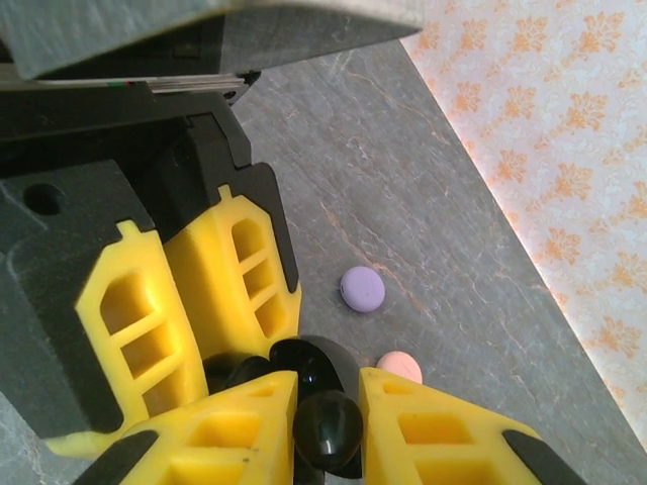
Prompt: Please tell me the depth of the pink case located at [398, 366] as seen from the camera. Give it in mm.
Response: Its depth is about 385 mm.

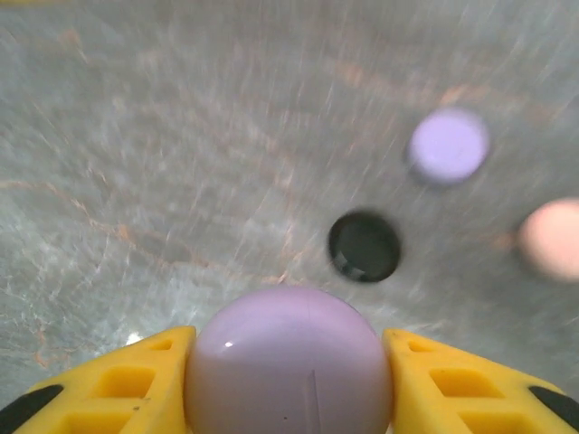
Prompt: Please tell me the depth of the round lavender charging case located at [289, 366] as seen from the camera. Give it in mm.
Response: Its depth is about 73 mm.

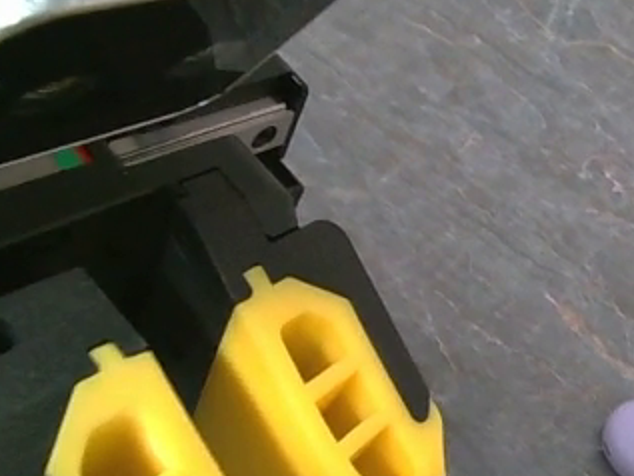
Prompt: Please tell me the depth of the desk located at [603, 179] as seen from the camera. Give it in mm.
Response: Its depth is about 536 mm.

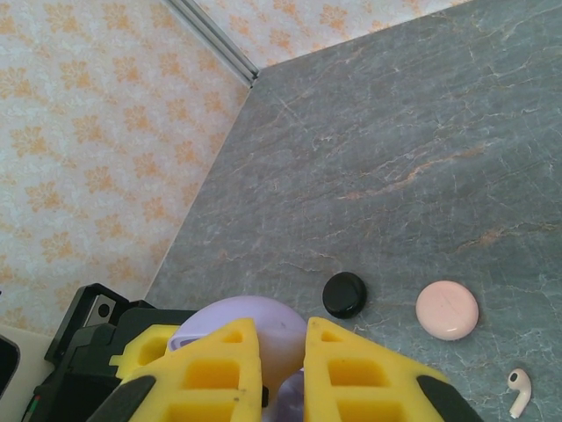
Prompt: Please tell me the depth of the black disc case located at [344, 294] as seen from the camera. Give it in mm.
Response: Its depth is about 354 mm.

